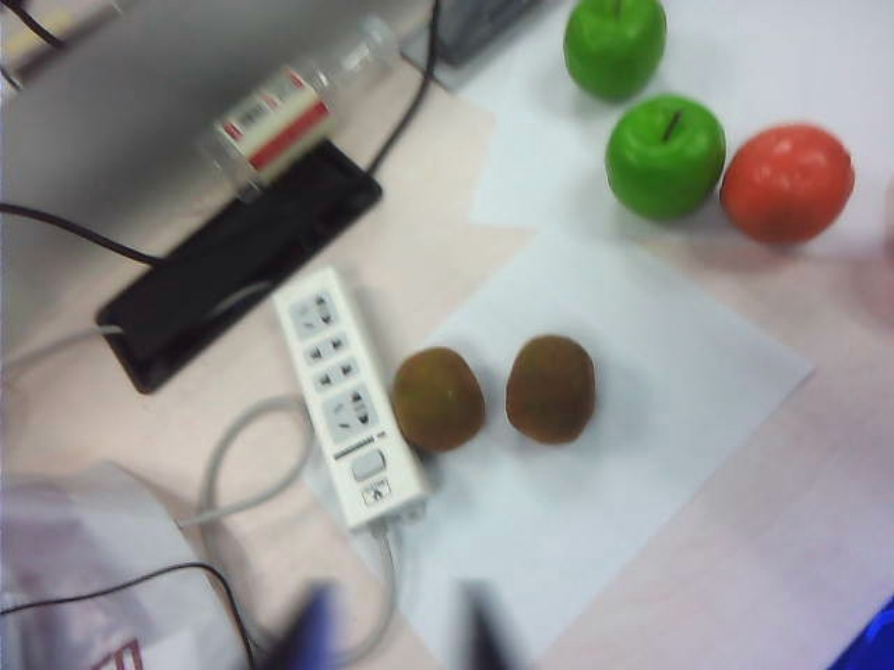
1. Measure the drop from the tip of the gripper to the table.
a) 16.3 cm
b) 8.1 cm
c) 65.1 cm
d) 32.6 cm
d
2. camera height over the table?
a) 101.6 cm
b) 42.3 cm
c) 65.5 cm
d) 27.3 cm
b
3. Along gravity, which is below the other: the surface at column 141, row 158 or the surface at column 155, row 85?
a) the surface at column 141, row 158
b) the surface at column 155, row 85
a
